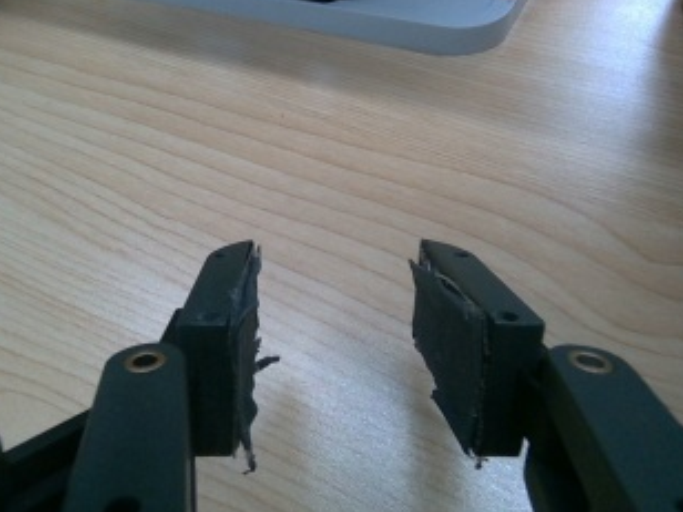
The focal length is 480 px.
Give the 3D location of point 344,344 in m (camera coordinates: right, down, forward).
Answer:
(0.001, 0.024, 0.130)

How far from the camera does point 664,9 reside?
0.213m

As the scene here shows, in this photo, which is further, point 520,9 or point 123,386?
point 520,9

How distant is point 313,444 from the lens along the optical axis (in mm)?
115

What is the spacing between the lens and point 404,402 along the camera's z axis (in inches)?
4.74

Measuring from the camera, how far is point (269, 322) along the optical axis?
0.135m

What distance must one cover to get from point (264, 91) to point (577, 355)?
0.166 metres

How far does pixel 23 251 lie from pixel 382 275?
12.1 cm

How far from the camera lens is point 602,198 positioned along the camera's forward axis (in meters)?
0.155

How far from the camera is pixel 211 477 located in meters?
0.111

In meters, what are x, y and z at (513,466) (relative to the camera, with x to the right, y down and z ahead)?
(0.038, 0.047, 0.111)

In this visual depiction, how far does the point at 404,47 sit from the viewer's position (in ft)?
0.685

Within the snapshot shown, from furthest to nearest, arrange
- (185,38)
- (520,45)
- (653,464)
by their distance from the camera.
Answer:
(185,38) → (520,45) → (653,464)

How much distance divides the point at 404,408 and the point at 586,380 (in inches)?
2.38

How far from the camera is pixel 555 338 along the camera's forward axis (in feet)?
0.422

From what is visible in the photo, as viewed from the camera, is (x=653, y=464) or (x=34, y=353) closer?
(x=653, y=464)

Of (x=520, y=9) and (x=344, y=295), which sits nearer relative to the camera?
(x=344, y=295)

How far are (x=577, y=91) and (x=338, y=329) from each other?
0.428ft

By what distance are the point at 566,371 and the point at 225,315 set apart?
48mm

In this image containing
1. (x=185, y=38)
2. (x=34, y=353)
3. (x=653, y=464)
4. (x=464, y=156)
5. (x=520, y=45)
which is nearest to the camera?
(x=653, y=464)

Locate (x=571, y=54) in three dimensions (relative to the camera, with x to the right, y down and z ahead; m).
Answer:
(0.091, -0.080, 0.199)

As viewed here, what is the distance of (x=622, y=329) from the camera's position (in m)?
0.129

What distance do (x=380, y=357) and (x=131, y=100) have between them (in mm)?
157
